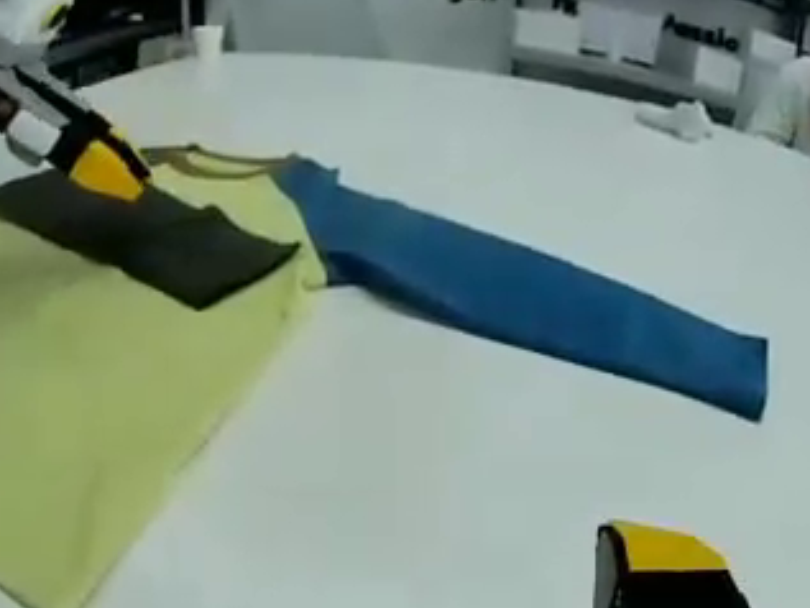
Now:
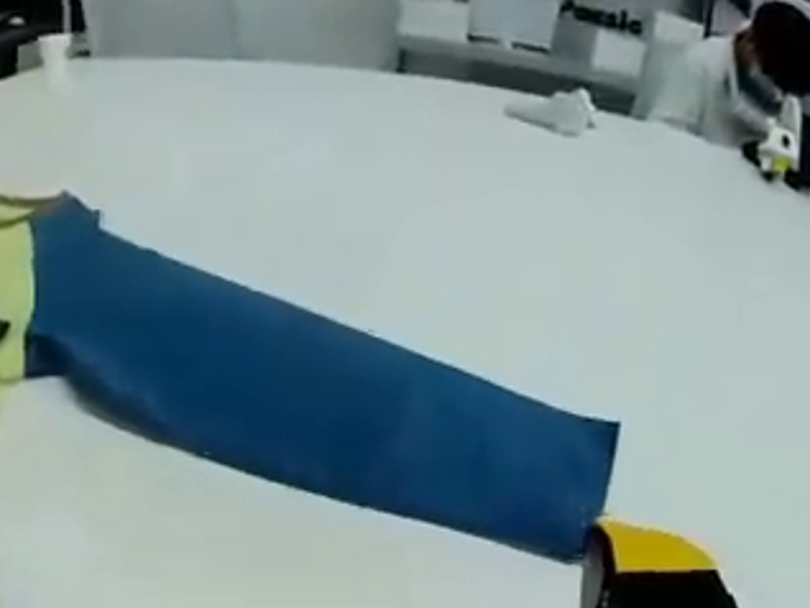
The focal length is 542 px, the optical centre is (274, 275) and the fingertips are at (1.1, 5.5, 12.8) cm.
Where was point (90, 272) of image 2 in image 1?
[348, 213]
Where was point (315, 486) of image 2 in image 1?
[583, 362]
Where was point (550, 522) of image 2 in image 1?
[735, 395]
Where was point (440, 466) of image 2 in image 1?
[659, 355]
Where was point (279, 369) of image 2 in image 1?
[535, 288]
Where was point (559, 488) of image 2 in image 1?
[735, 376]
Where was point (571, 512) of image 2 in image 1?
[746, 391]
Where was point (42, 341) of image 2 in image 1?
[341, 257]
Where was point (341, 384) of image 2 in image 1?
[581, 300]
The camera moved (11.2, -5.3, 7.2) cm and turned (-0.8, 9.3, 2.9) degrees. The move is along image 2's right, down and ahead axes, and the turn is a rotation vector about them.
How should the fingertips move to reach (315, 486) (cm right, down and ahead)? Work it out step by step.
In image 1: (583, 362)
Lens distortion: too large to triangulate
Depth ≈ 21.5 cm
Right of the camera ≈ 1.7 cm
Down from the camera ≈ 8.9 cm
From the fingertips = (right, down, depth) - fingertips = (1.7, 8.9, 21.5) - (1.1, 5.5, 12.8) = (0.6, 3.4, 8.7) cm
Between the fingers? no
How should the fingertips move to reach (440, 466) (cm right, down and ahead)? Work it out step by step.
In image 1: (659, 355)
Lens distortion: significant, but it mostly cancels in the depth
Without the rotation = (659, 355) rotated by (0.8, -9.3, -2.9) degrees = (542, 325)
Parallax in y = 325 - 466 = -141 px
Pixels from centre = 325 - 275 = 50 px
Depth = (focal length * move down - pixels from centre * move ahead) / parallax = (542 * (-5.3) - 50 * 7.2) / (-141) = (-2872.6 - 360) / (-141) = -3232.6 / (-141) = 22.9 cm
Right of the camera ≈ 7.6 cm
Down from the camera ≈ 8.7 cm
From the fingertips = (right, down, depth) - fingertips = (7.6, 8.7, 22.9) - (1.1, 5.5, 12.8) = (6.5, 3.2, 10.1) cm
Between the fingers? no
